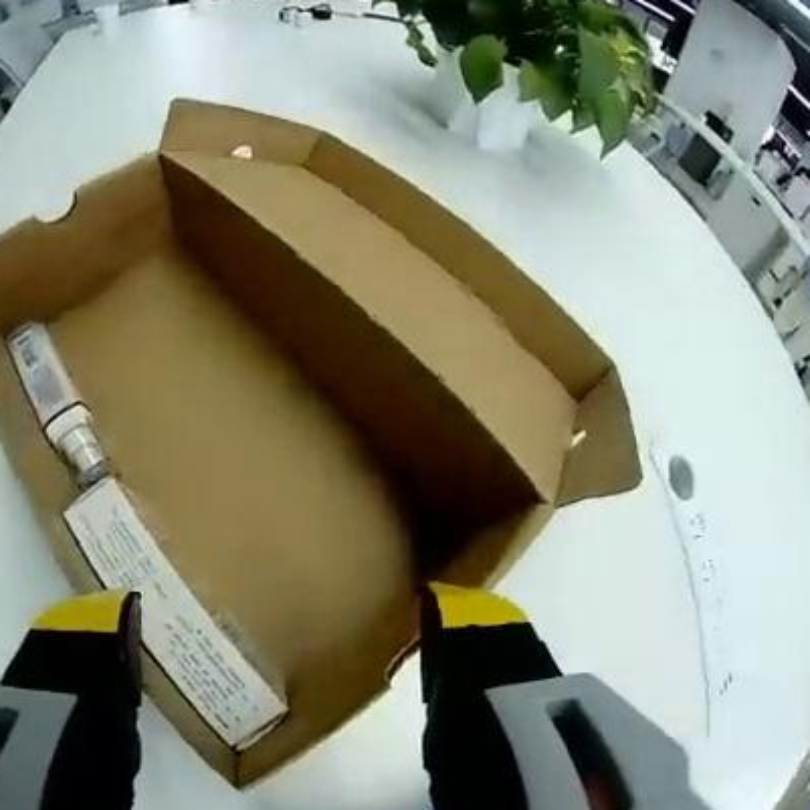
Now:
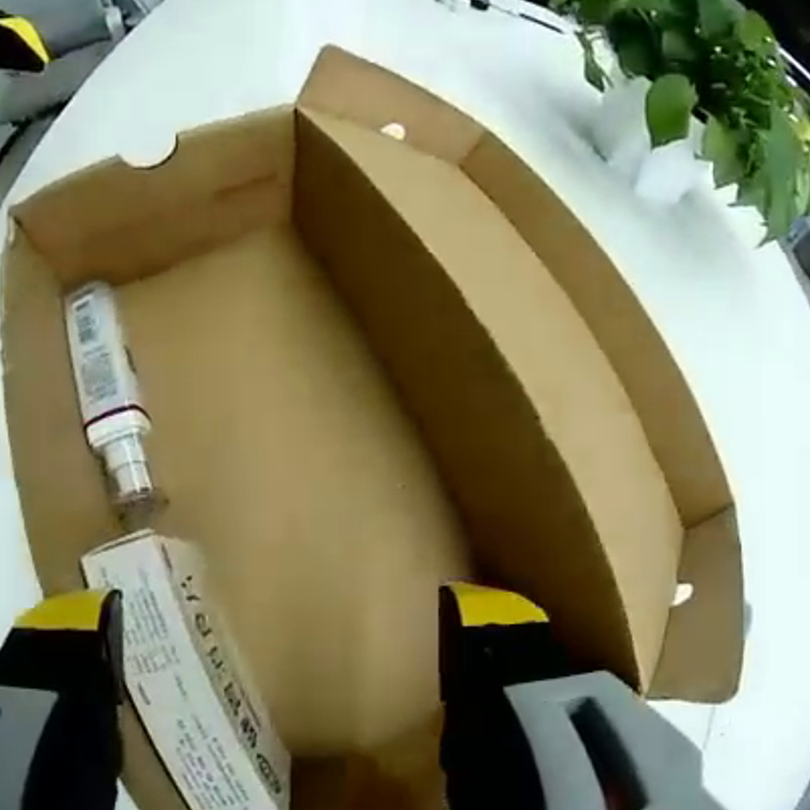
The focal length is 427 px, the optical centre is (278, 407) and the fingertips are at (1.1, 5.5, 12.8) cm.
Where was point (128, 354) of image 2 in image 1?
[66, 370]
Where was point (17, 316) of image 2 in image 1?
out of view
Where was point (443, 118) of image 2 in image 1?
[280, 132]
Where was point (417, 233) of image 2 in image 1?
[273, 231]
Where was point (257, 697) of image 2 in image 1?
[233, 622]
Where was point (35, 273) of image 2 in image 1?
out of view
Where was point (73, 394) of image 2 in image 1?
[30, 407]
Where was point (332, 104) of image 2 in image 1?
[188, 144]
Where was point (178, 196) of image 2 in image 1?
[86, 239]
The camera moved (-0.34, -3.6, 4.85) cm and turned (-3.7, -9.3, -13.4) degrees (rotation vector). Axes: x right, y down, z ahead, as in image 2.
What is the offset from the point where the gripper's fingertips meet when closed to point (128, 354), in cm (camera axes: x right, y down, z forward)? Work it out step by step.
Same point in image 1: (66, 370)
Lens distortion: too large to triangulate
Depth ≈ 20.0 cm
Right of the camera ≈ -7.4 cm
Down from the camera ≈ -2.6 cm
From the fingertips = (right, down, depth) - fingertips = (-7.4, -2.6, 20.0) - (1.1, 5.5, 12.8) = (-8.5, -8.1, 7.2) cm
Between the fingers? no
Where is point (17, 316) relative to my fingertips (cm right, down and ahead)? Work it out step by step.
Same point in image 1: out of view, so can't triangulate
Depth ≈ 14.5 cm
Right of the camera ≈ -10.5 cm
Down from the camera ≈ -3.7 cm
From the fingertips = (right, down, depth) - fingertips = (-10.5, -3.7, 14.5) - (1.1, 5.5, 12.8) = (-11.6, -9.2, 1.7) cm
Between the fingers? no
